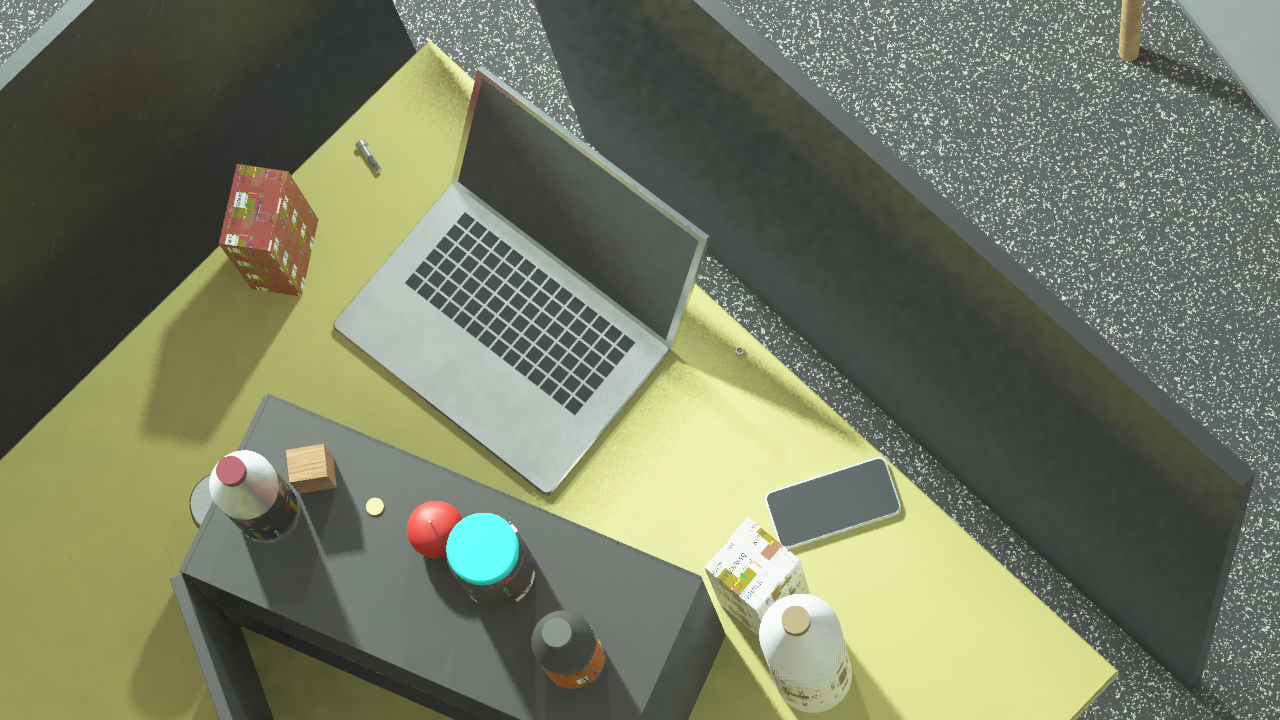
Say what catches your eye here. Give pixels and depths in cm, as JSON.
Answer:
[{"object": "box", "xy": [268, 230], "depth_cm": 393.8}, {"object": "phone", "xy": [833, 503], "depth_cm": 395.5}]

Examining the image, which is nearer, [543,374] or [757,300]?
[543,374]

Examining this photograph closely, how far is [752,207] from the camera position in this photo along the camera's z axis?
431.1cm

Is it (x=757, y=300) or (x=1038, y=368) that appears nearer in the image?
(x=1038, y=368)

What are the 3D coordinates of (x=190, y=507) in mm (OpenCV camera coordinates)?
(-508, 167, 3909)

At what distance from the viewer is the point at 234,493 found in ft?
11.693

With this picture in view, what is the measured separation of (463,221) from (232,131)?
0.307 m

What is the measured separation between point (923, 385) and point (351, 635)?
982 mm

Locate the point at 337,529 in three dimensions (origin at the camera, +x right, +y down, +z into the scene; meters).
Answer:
(-0.324, 0.182, 3.707)

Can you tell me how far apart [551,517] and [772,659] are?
0.917ft

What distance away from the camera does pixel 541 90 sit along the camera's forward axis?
4.897 metres

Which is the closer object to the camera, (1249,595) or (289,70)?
(289,70)

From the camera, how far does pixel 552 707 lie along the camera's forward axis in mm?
3629

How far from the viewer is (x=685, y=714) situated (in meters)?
3.882

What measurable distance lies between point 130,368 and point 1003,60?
1.401 m

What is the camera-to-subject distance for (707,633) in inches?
150.04

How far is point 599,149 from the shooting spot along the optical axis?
15.887 ft

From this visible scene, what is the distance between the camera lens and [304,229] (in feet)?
13.343
